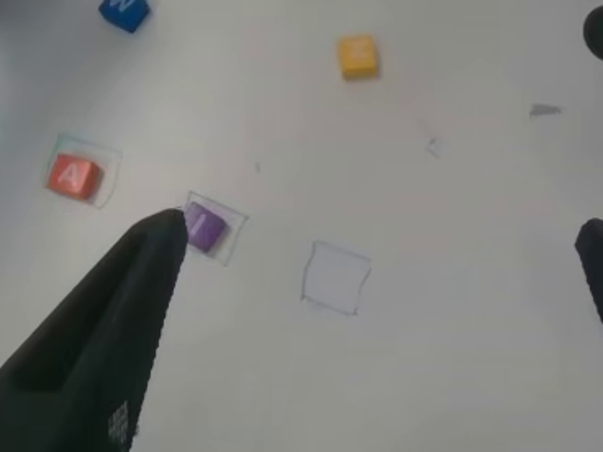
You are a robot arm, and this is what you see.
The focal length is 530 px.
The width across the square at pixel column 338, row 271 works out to 4.9 centimetres.
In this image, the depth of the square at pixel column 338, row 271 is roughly 43.3 centimetres.
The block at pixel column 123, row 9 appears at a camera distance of 44.9 centimetres.
